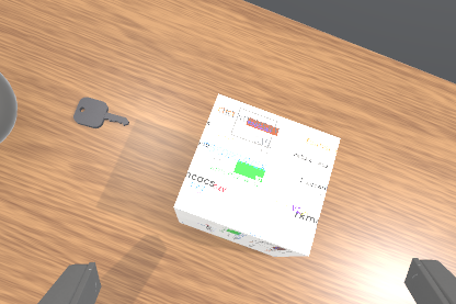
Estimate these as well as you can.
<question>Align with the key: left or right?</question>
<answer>left</answer>
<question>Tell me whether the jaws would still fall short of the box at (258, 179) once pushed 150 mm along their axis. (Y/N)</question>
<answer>N</answer>
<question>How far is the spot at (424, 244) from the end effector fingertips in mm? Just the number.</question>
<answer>208</answer>
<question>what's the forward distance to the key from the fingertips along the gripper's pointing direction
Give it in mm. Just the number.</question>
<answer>166</answer>
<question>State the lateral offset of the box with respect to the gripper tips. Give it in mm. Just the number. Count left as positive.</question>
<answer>-8</answer>
